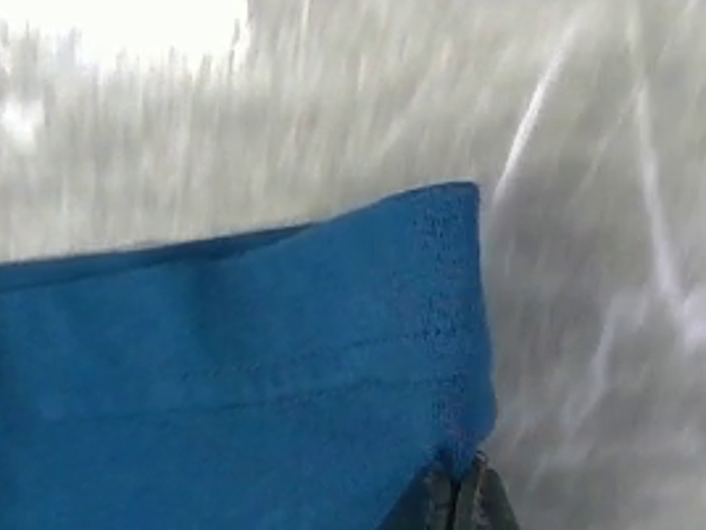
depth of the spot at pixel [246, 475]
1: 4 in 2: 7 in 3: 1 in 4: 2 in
2
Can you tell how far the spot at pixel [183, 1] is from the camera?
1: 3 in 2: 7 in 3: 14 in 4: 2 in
2
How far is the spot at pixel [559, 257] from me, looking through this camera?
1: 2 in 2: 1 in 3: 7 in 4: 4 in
3
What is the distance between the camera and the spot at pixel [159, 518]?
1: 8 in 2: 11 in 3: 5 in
1
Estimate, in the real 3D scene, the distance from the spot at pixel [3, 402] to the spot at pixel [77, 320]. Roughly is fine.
1 in.
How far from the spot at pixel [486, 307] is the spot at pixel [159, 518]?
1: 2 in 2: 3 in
2
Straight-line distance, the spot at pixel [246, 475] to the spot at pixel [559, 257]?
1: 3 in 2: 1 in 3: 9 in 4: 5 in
1
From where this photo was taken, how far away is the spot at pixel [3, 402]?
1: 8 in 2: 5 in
1
